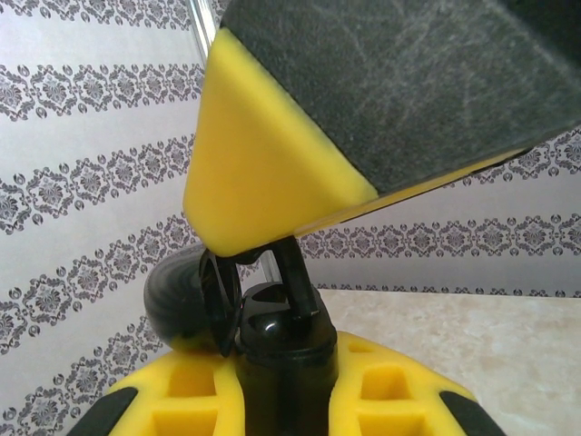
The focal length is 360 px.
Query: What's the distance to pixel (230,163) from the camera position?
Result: around 6.0 centimeters
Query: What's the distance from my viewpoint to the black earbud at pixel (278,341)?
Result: around 6.9 centimeters
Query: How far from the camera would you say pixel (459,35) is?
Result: around 4.6 centimeters
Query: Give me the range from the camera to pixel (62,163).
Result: around 50.7 centimeters
